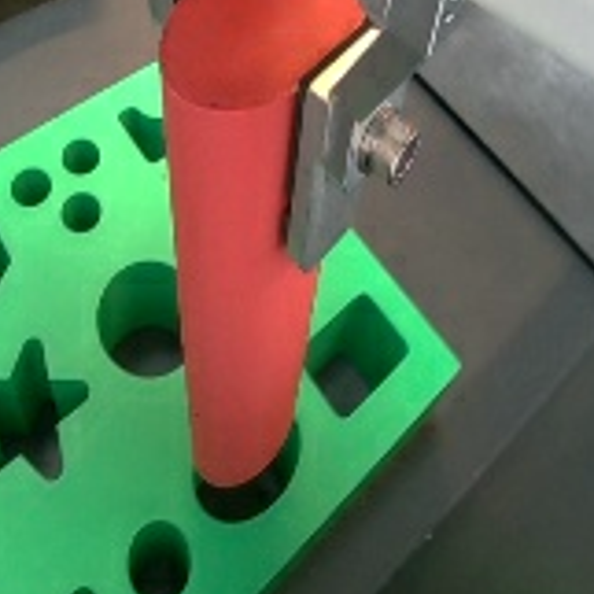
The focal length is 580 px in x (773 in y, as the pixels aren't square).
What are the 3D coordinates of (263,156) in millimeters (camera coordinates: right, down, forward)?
(-7, -23, 127)

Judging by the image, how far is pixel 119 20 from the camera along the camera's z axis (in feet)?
1.476

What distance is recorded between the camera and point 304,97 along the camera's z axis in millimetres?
124

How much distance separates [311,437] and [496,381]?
0.148 metres

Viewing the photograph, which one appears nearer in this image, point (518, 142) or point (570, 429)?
point (570, 429)

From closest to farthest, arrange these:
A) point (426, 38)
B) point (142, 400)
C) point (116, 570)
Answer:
point (426, 38)
point (116, 570)
point (142, 400)

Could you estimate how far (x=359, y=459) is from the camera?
0.275m

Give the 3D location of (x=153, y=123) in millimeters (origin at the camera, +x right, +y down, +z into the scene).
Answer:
(-88, -80, 346)

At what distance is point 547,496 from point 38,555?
220 millimetres

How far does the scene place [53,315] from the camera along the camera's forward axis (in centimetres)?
27.3

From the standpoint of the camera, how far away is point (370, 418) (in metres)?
0.286

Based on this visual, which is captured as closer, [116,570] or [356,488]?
[116,570]

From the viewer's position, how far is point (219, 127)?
120mm

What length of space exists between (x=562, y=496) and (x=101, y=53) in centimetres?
37.3

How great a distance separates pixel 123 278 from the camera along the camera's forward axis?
0.296m

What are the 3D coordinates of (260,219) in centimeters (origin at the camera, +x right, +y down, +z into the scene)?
(-0.9, -1.4, 13.8)

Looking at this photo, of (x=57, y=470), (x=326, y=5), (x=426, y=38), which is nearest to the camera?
(x=426, y=38)

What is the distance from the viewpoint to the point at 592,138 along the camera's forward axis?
1.398ft

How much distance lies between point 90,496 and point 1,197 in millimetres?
139

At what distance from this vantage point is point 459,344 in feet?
1.233

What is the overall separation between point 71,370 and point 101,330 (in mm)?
32

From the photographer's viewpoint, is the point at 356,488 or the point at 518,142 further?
the point at 518,142

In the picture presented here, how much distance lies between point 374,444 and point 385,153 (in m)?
0.182
